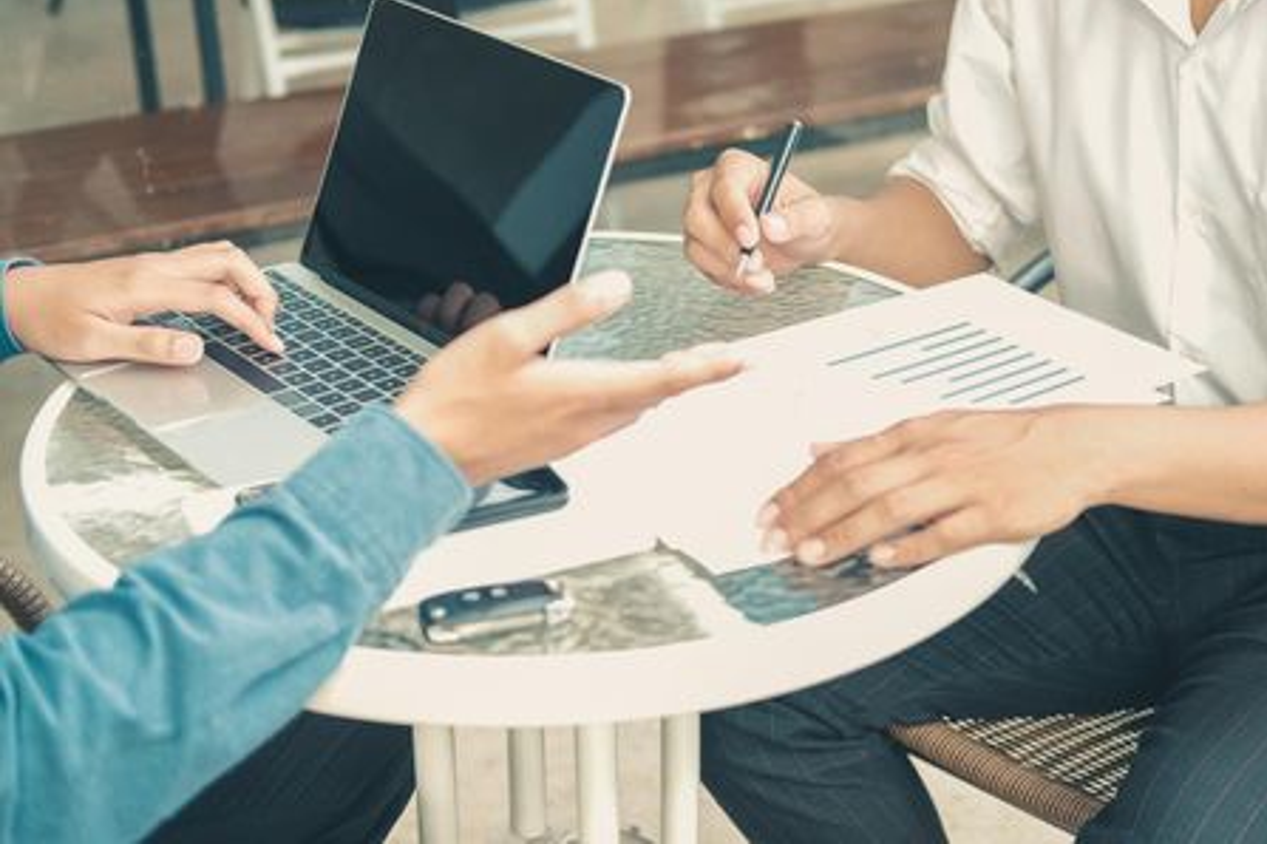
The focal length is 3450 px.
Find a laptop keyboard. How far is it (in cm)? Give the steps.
Position in the image: (310, 358)
Edges: (151, 318), (412, 378)
Apparent size = sqrt((412 - 151)^2 + (378 - 318)^2) = 268 px
Physical size: about 15.6 cm
Distance = focal length * physical size / apparent size = 3450 * 15.6 / 268 = 200.8 cm
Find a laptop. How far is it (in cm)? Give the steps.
Position in the image: (395, 244)
Edges: (196, 465), (565, 63)
Apparent size = sqrt((565 - 196)^2 + (465 - 63)^2) = 546 px
Physical size: about 31.7 cm
Distance = focal length * physical size / apparent size = 3450 * 31.7 / 546 = 200.3 cm
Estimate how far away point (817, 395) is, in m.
1.930
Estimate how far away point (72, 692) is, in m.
1.527
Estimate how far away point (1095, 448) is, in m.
1.836
